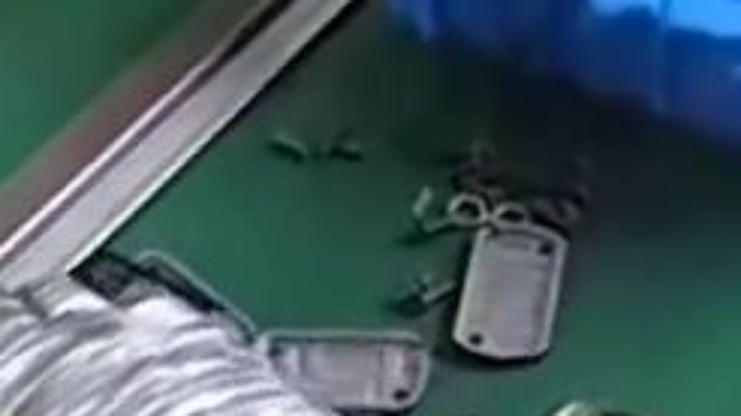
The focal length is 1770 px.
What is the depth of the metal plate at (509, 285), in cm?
53.9
